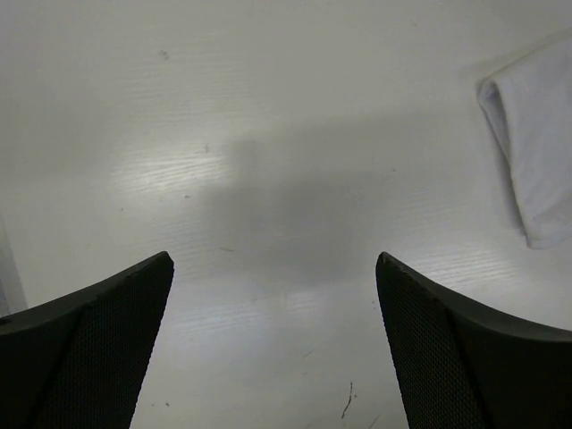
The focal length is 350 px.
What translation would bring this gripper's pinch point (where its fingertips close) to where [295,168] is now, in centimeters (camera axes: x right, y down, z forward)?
(1.4, -6.0, 15.8)

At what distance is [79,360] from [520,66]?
38.7cm

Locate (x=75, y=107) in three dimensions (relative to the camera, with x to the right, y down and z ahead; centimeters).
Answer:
(-17.0, -8.9, 28.0)

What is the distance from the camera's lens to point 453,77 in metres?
0.312

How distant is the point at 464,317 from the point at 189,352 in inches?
11.49

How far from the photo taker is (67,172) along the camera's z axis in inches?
11.28

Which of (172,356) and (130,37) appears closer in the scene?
(130,37)

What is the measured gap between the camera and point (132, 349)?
110mm

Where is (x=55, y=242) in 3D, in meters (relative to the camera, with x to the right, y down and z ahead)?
(-0.194, 0.021, 0.293)

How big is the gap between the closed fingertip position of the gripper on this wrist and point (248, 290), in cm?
17.8

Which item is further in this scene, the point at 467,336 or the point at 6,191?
the point at 6,191

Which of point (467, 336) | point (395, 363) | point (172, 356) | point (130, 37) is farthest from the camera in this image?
point (172, 356)

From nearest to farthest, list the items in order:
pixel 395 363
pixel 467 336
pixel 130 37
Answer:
pixel 467 336 → pixel 395 363 → pixel 130 37

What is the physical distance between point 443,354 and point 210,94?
0.267 meters

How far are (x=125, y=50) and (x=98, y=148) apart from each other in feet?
0.268

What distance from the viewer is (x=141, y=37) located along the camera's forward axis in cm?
27.8

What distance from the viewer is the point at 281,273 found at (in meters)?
0.320

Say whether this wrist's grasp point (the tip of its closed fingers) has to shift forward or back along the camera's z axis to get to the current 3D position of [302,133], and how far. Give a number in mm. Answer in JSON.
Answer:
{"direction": "forward", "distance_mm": 154}

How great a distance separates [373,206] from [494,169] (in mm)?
122

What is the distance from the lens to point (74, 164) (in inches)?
11.27

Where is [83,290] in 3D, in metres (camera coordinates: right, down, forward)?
(-0.057, 0.021, 0.098)

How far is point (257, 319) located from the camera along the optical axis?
0.324m

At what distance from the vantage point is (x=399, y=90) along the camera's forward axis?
12.13 inches

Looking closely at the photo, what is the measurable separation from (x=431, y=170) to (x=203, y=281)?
0.756 feet

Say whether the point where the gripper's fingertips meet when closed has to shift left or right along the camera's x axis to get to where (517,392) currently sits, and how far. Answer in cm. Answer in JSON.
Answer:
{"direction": "right", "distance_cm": 4.5}

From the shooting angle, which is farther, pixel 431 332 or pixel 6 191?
pixel 6 191

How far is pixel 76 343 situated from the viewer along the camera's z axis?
8.1 cm
